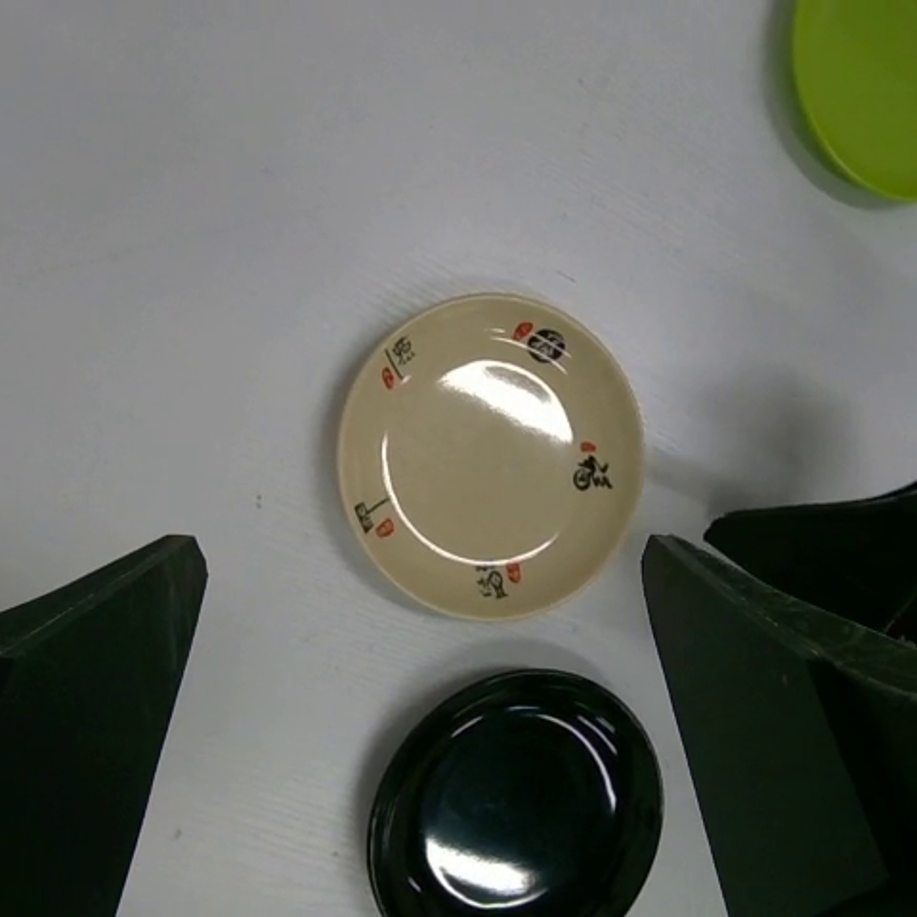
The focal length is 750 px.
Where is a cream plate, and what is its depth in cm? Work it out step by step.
Position in the image: (491, 440)
Edges: (405, 327), (578, 588)
Span in the image = √((578 − 405)² + (588 − 327)²) = 313 px
Actual span ≈ 14.8 cm
Depth = focal length × actual span / span in the image = 750 × 14.8 / 313 = 35.5 cm
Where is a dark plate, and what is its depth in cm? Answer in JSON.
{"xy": [516, 803], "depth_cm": 35.5}
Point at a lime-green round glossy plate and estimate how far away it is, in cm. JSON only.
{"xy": [898, 77], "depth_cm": 42.5}
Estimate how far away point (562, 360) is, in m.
0.362
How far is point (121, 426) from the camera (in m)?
0.312
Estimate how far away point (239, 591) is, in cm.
32.6
